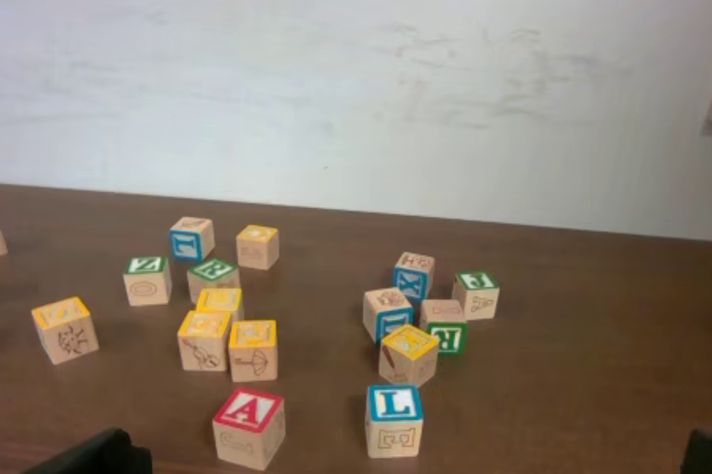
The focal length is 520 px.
is the claw on the left of the wooden cube near (251, 416)?
No
Does 9 inches of forward motion overshoot the wooden cube near (251, 416), in terms of where the gripper's fingertips end up?
Yes
